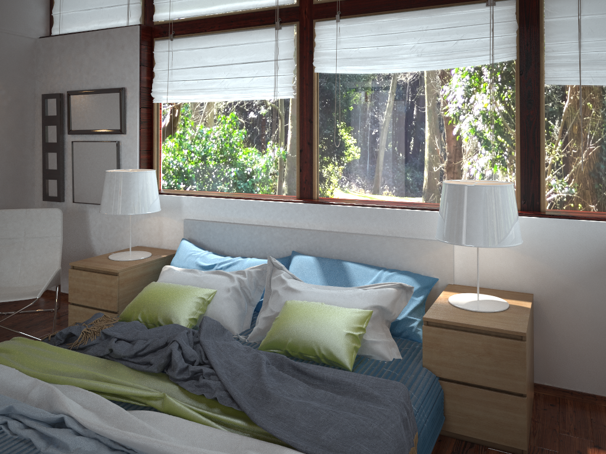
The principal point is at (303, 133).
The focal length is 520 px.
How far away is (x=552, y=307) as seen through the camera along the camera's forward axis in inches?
104

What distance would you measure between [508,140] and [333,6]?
1372 millimetres

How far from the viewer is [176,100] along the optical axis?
12.8 ft

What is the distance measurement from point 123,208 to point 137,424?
1790 mm

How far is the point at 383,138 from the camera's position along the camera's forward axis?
320 centimetres

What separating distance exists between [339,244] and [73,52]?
2.74 m

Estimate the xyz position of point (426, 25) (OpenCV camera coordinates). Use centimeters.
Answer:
(74, -64, 307)

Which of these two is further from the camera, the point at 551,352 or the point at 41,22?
the point at 41,22

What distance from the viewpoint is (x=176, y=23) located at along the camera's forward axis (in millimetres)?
3942

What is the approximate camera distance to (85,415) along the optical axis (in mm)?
1781

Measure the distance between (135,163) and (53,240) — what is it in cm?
81

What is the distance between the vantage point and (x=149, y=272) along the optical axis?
3389 mm

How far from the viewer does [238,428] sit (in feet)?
5.69

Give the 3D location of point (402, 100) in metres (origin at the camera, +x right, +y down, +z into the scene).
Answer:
(0.61, -0.20, 3.15)

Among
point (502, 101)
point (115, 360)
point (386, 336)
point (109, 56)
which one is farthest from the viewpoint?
point (109, 56)

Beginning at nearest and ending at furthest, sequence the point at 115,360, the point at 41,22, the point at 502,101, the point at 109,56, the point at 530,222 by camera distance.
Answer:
the point at 115,360
the point at 530,222
the point at 502,101
the point at 109,56
the point at 41,22

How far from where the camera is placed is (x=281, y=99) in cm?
353

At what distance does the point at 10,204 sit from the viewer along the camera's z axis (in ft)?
13.9

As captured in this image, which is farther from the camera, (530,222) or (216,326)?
(530,222)

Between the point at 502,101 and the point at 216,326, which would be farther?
the point at 502,101

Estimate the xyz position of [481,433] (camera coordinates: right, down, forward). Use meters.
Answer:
(0.76, 1.27, 2.19)

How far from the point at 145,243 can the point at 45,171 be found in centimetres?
118

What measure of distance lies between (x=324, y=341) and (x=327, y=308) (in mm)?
176
